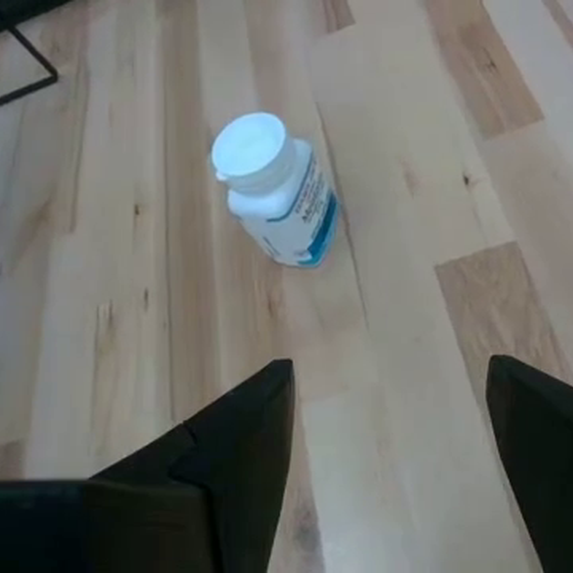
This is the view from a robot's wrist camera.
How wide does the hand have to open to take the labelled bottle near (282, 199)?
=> About 53 mm.
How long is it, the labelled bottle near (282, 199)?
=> around 90 mm
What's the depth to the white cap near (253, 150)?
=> The white cap near (253, 150) sits about 246 mm away.
